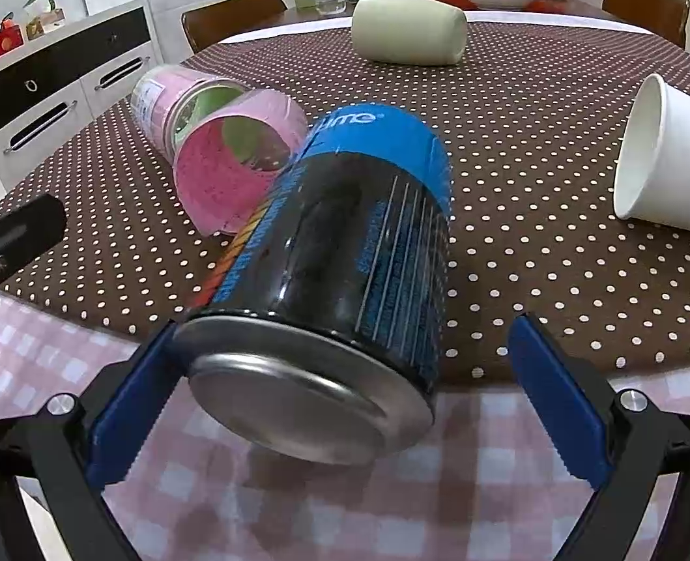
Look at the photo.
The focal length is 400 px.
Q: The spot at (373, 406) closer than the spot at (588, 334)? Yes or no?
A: Yes.
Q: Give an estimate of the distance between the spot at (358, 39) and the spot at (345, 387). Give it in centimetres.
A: Straight line: 39 centimeters.
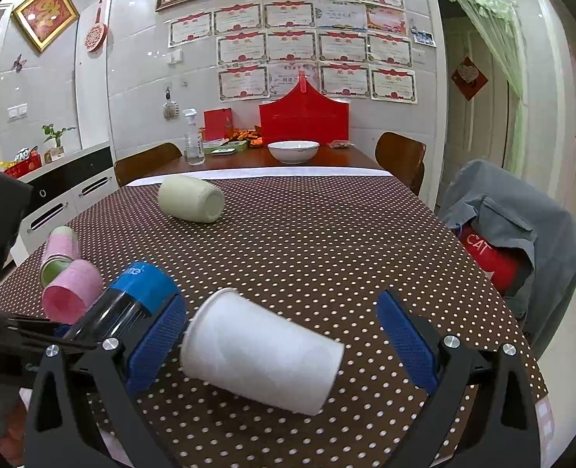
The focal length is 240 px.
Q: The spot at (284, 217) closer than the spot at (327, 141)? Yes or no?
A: Yes.
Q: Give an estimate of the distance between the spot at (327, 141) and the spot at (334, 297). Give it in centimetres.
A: Straight line: 96 centimeters.
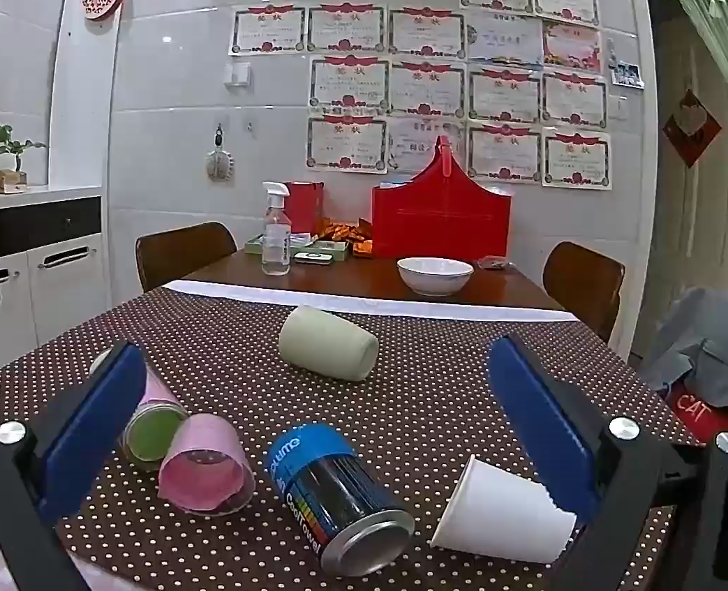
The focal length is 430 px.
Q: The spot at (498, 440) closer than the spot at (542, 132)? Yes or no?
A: Yes.
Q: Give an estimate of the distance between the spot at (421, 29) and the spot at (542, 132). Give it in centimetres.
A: Straight line: 55 centimeters.
